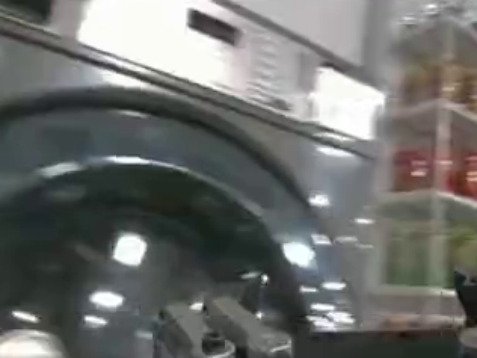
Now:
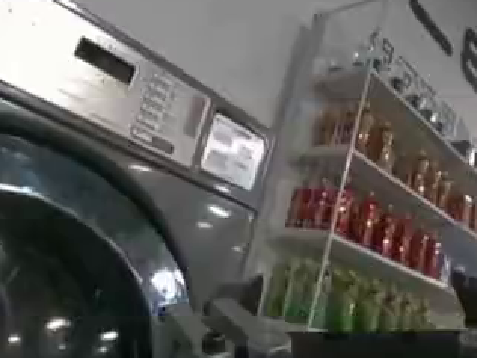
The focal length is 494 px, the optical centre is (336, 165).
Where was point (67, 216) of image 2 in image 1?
[208, 187]
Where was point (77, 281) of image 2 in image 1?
[224, 251]
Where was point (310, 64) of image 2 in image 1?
[384, 26]
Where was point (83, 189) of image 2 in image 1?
[214, 160]
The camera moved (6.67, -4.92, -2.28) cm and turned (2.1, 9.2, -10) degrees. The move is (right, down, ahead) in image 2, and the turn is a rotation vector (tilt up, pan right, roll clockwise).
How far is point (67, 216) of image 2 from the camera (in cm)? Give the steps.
Same point in image 1: (208, 187)
Lens distortion: small
Corrected for the turn = (208, 187) rotated by (-2.1, -9.2, 10) degrees = (115, 176)
Disparity in x = 115 - 67 = 48 px
Pixels from centre = 115 - 336 = -221 px
Depth = (focal length · move right - pixels from centre · move ahead) / disparity = (494 · 6.67 - (-221) · (-2.28)) / 48 = (3294.98 - 503.88) / 48 = 2791.1 / 48 = 58.1 cm
